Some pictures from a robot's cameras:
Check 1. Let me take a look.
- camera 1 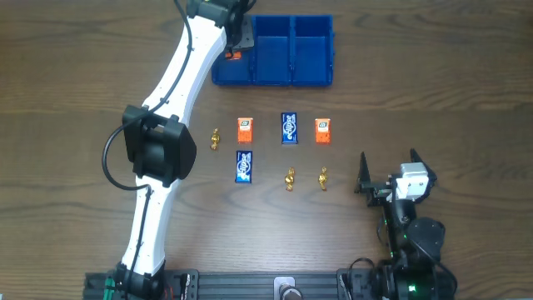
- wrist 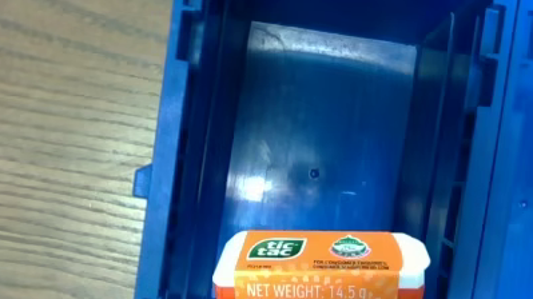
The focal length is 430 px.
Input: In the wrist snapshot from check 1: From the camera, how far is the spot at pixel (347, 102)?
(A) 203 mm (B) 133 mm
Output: (A)
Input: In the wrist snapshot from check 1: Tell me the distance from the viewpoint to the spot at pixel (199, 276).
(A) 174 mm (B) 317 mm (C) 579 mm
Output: (A)
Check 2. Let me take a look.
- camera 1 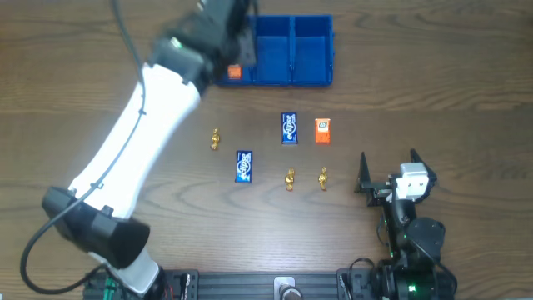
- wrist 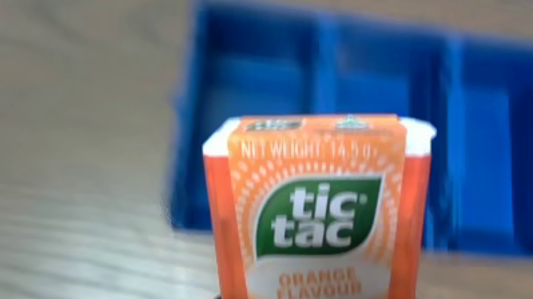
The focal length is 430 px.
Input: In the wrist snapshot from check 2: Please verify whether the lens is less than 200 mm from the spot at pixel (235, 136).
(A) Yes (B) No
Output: (A)
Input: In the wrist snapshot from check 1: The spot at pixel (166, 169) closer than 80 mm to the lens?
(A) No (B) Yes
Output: (A)
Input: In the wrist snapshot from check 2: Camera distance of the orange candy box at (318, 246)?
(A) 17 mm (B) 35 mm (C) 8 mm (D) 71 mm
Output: (D)
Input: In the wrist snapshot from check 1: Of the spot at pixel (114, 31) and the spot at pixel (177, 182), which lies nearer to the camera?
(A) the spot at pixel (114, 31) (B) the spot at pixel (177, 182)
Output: (B)
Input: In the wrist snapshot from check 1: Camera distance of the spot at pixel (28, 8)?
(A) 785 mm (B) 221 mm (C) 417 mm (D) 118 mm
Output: (B)
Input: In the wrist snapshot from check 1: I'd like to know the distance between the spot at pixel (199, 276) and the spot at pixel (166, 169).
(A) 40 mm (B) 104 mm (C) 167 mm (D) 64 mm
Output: (D)
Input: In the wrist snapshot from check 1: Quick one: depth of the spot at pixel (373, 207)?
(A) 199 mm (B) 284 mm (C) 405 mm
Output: (A)
